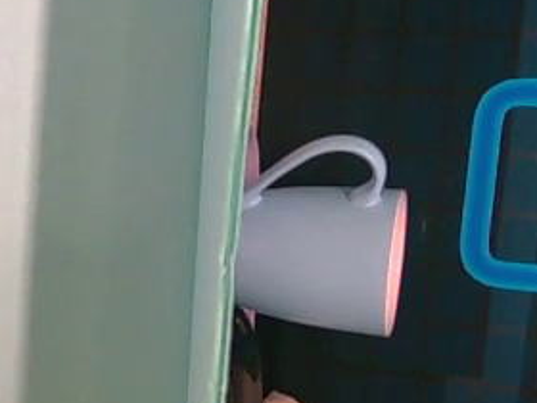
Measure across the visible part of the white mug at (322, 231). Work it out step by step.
Actual size ≈ 10.4 cm
Endpoints: (312, 324), (333, 137)
Apparent size = √((333 - 312)² + (324 - 137)²) = 188 px
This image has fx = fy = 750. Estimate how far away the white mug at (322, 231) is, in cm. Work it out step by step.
Distance = focal length · actual size / apparent size = 750 · 10.4 / 188 = 41.5 cm
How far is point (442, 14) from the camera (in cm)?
48.2
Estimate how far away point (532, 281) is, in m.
0.476
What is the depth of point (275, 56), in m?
0.518
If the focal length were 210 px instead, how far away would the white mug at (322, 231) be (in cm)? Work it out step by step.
Distance = focal length · actual size / apparent size = 210 · 10.4 / 188 = 11.6 cm
